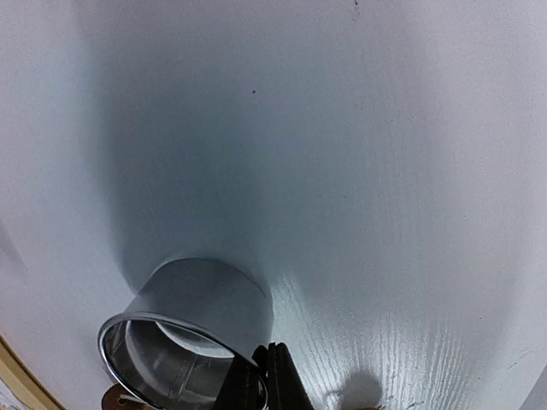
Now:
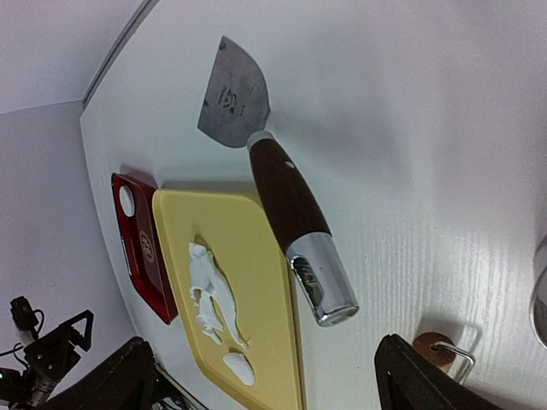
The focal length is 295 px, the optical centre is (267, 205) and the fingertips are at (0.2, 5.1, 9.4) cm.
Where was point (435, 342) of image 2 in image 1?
[120, 396]
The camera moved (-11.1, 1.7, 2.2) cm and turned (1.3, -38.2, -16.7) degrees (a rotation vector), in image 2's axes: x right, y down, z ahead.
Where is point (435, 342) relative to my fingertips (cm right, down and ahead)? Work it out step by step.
In image 1: (120, 396)
Lens distortion: too large to triangulate
Estimated depth ≈ 14.5 cm
Right of the camera ≈ 10.1 cm
Down from the camera ≈ 8.3 cm
Offset = (right, down, depth) − fingertips = (10.1, 8.3, 14.5) − (0.2, 5.1, 9.4) = (9.9, 3.2, 5.1) cm
Between the fingers? no
